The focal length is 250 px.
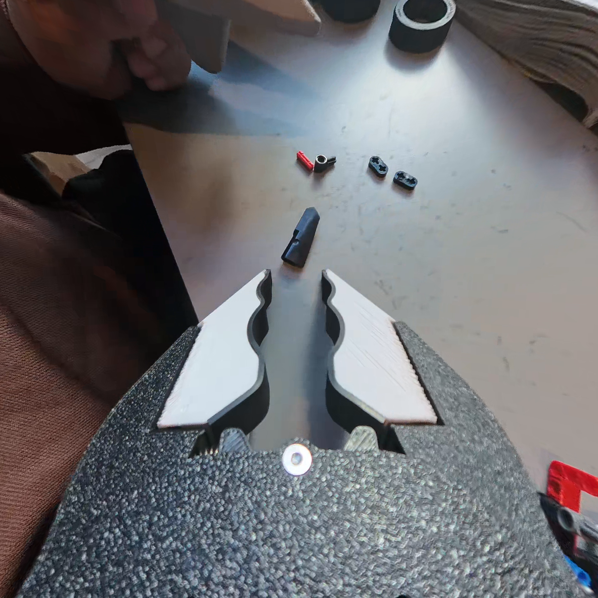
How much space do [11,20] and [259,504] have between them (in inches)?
10.75

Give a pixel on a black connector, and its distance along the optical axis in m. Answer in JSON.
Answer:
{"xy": [324, 163], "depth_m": 0.164}

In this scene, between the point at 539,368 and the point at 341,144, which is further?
the point at 341,144

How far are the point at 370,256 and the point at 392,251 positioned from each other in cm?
1.4

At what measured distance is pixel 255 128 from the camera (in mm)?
185

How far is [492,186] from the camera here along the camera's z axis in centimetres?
16.1

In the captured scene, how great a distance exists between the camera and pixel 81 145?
0.719 feet

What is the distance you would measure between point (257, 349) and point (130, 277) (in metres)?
0.195

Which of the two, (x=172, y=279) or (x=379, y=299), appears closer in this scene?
(x=379, y=299)

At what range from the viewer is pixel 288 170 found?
6.88 inches

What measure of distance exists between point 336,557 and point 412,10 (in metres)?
0.315

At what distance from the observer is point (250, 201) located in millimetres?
171

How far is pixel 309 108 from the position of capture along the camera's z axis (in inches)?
7.32

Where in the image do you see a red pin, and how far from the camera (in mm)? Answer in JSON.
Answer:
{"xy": [305, 160], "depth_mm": 170}

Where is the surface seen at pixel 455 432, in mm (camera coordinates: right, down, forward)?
(38, 32, 61)

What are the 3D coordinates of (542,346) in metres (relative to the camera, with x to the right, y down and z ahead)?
(0.132, 0.026, 0.136)

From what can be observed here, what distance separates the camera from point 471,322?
0.466 feet

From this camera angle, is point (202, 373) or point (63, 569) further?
point (202, 373)

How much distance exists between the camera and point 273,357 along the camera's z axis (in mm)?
146
